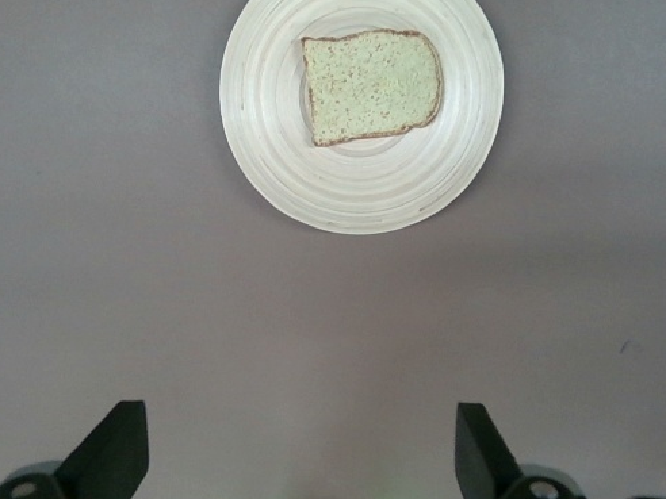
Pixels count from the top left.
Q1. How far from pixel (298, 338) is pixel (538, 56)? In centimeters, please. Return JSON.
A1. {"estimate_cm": 43.5}

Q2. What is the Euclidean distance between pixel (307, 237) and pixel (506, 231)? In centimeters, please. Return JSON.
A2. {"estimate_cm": 23.7}

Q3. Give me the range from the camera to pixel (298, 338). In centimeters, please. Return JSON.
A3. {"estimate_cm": 66.8}

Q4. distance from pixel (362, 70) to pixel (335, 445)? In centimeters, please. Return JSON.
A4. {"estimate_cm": 47.6}

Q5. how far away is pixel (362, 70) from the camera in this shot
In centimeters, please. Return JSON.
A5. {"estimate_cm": 55.5}

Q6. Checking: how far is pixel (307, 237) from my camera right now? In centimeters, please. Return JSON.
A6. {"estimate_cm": 63.8}

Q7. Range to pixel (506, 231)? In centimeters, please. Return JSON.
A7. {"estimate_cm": 62.1}

